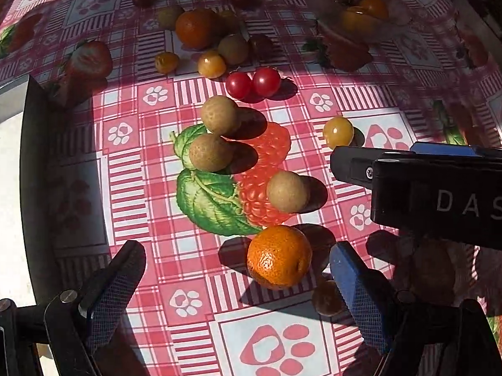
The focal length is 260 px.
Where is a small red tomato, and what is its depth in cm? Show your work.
Location: (267, 78)
Edges: (252, 82), (280, 82)
Apparent size = 280 - 252 = 28 px
Real size ≈ 2.1 cm
Depth = focal length · real size / apparent size = 260 · 2.1 / 28 = 19.5 cm
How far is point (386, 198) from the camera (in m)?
0.07
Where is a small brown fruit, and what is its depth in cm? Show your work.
Location: (209, 153)
Edges: (190, 147), (231, 158)
Apparent size = √((231 - 190)² + (158 - 147)²) = 42 px
Real size ≈ 2.6 cm
Depth = focal length · real size / apparent size = 260 · 2.6 / 42 = 16.1 cm
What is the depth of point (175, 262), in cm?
15.0
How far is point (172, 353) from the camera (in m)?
0.13
